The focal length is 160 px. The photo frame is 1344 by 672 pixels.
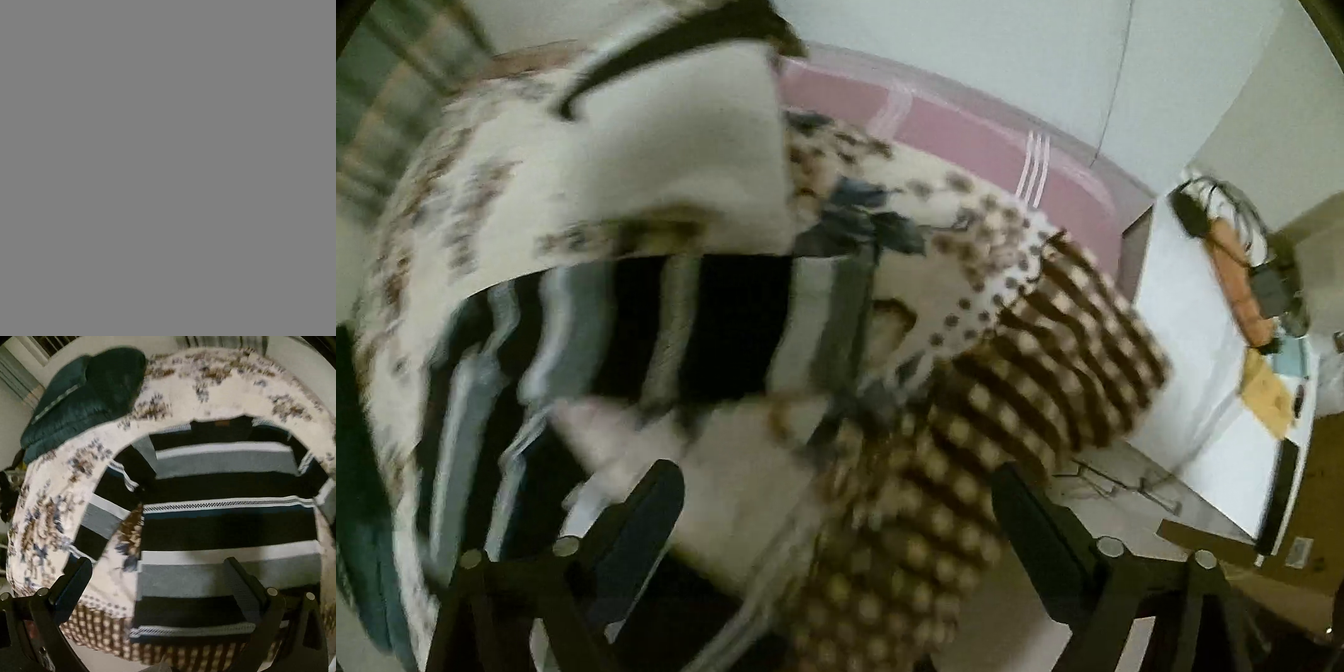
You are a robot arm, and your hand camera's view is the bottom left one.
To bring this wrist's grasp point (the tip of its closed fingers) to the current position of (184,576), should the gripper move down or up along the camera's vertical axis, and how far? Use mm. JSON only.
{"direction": "down", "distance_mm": 123}

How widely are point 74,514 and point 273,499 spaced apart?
0.625 m

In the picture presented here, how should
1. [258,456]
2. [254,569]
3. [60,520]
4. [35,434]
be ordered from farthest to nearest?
[35,434] → [60,520] → [258,456] → [254,569]

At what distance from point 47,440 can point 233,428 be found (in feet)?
3.189

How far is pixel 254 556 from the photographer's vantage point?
0.304m

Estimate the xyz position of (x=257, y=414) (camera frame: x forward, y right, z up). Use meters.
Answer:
(0.469, 0.357, 0.350)

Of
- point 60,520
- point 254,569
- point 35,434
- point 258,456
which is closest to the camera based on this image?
point 254,569

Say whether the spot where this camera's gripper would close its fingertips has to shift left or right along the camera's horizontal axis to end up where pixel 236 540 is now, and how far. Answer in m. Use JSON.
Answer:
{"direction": "right", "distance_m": 0.166}

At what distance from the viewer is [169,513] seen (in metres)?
0.395

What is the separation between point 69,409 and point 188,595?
0.926 meters

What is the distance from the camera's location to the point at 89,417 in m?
0.599

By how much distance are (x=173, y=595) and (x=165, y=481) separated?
296mm

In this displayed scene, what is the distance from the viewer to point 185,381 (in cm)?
63.1

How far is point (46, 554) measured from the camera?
457 millimetres

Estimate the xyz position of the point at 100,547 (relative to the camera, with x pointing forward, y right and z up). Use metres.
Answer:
(0.413, -0.195, -0.125)

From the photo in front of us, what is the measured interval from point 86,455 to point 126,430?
0.683 ft

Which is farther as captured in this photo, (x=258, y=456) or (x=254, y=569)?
(x=258, y=456)

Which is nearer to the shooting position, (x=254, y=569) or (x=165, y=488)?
(x=254, y=569)

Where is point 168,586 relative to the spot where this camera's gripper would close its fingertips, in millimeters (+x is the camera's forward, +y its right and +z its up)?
(196, 11, -147)

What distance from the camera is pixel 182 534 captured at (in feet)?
1.205

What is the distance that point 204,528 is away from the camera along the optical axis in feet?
1.182

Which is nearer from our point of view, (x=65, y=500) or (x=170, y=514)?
(x=170, y=514)

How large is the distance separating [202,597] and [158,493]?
0.283m

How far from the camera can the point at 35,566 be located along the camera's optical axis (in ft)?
1.453

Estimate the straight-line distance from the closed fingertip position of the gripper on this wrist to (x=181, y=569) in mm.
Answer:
236

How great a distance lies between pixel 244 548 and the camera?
12.50 inches

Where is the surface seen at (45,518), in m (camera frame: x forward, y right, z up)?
(0.524, -0.526, -0.059)
